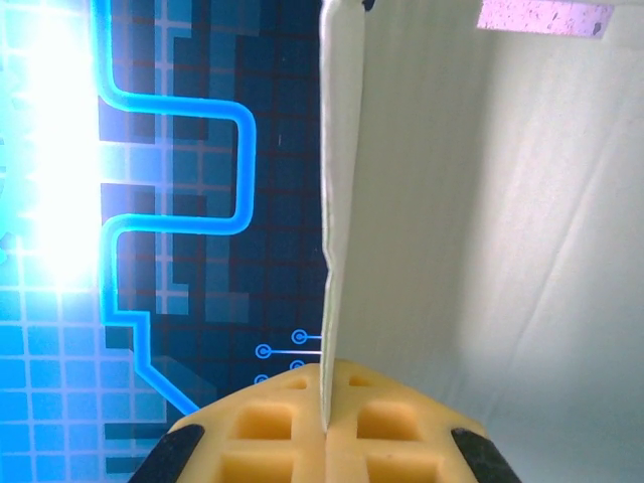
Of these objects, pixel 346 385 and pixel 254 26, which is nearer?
pixel 346 385

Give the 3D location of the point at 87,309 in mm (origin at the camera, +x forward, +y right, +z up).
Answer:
(405, -245, -71)

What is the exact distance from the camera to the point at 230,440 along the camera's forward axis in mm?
64

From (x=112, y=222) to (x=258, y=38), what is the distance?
23.1 centimetres

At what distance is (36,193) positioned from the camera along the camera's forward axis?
1.245 ft

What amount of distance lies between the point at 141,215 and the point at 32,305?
0.485 ft

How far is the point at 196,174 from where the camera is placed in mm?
391

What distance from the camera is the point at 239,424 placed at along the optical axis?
0.232ft

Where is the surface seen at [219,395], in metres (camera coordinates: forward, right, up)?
(0.437, -0.114, -0.174)

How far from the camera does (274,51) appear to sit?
0.38m

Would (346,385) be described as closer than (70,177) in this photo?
Yes

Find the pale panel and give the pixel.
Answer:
[503, 253]

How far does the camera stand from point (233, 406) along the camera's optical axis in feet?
0.25

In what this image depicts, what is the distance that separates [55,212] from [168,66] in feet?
0.60

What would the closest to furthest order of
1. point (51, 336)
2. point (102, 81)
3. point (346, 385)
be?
1. point (346, 385)
2. point (102, 81)
3. point (51, 336)

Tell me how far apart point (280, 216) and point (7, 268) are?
27.8 cm

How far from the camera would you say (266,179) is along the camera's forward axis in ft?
1.31

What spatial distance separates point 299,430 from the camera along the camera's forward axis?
0.208 feet
